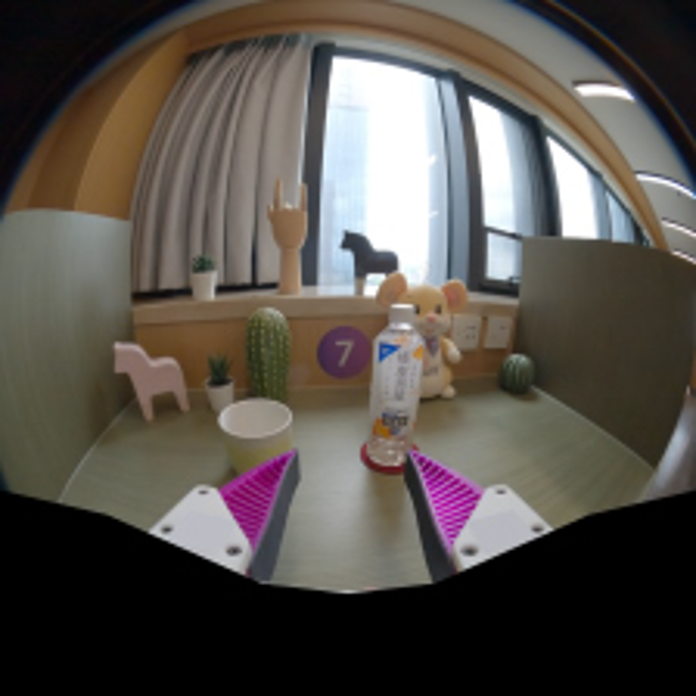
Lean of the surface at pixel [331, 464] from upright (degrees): 90°
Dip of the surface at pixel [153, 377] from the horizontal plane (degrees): 90°
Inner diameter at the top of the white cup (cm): 8.6 centimeters
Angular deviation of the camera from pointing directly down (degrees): 74°
